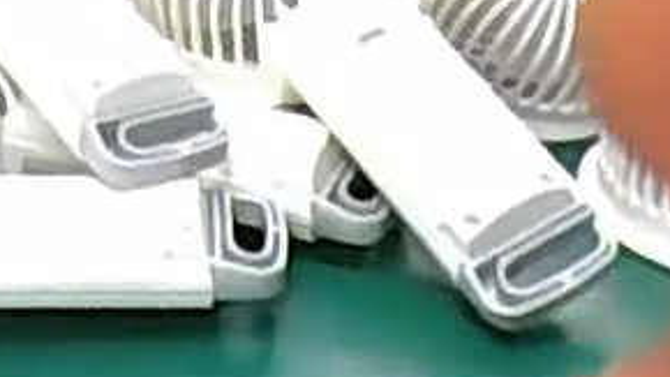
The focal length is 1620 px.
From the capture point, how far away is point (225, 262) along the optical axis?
387 mm

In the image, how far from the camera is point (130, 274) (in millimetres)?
382

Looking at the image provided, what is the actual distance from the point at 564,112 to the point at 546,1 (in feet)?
0.114

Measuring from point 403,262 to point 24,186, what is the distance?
0.100 meters

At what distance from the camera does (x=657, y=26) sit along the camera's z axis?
0.094 meters

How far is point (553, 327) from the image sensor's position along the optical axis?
412 mm

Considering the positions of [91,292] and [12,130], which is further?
[12,130]

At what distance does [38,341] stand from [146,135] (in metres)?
0.057

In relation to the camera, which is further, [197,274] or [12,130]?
[12,130]

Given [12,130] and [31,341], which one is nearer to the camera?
[31,341]

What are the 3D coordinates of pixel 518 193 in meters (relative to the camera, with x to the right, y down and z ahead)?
(0.045, 0.001, 0.399)

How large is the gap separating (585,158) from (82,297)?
15.6 centimetres

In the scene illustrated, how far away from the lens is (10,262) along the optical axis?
0.381 m

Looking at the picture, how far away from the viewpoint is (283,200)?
41.5 centimetres

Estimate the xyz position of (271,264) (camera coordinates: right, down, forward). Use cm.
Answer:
(-1.5, 1.8, 38.9)

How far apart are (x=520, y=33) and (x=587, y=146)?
0.041m

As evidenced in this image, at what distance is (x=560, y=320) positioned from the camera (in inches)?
16.25

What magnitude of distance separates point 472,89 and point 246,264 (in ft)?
0.253

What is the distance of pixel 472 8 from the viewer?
18.35 inches

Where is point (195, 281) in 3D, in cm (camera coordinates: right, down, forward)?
(-3.3, 2.2, 38.4)

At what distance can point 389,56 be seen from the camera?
0.423 metres
